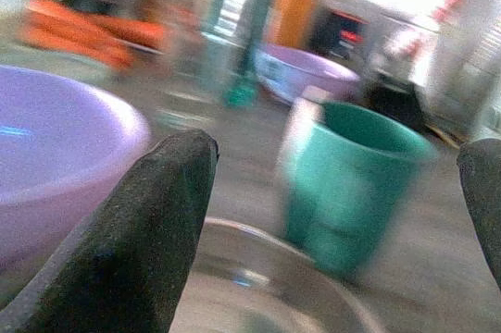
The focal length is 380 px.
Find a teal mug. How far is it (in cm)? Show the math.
Pixel: (358, 158)
Endpoints: (297, 154), (390, 215)
Apparent size = √((390 − 297)² + (215 − 154)²) = 111 px
Real size ≈ 6.1 cm
Distance = focal length × real size / apparent size = 380 × 6.1 / 111 = 20.9 cm
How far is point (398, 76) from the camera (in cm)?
61.5
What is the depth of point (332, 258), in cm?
20.8
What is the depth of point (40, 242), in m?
0.140
